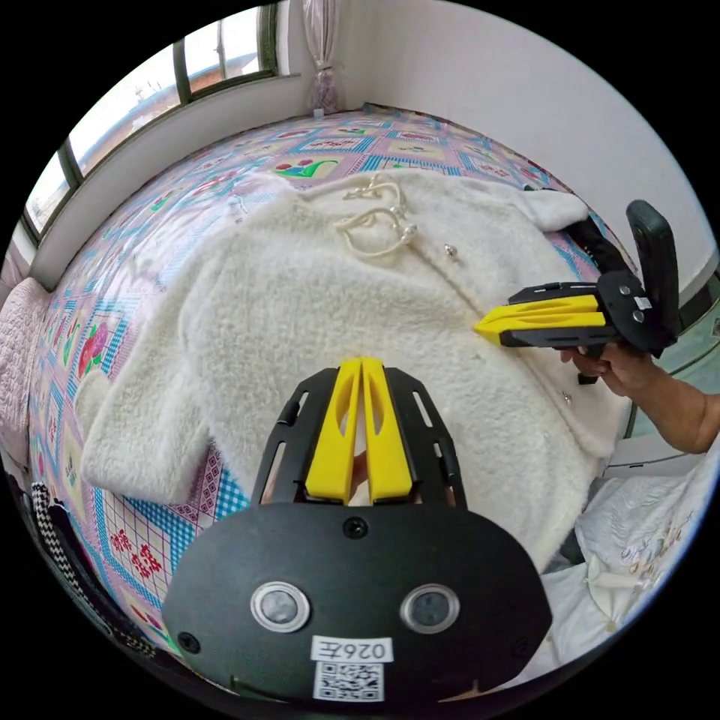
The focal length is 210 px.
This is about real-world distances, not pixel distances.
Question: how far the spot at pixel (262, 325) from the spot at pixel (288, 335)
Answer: 3 centimetres.

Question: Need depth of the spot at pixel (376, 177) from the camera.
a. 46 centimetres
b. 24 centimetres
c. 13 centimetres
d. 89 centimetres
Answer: b.

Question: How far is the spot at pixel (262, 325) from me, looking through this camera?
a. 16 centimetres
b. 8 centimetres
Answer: a.

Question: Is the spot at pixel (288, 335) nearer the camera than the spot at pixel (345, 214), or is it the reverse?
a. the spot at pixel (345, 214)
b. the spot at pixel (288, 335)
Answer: b.

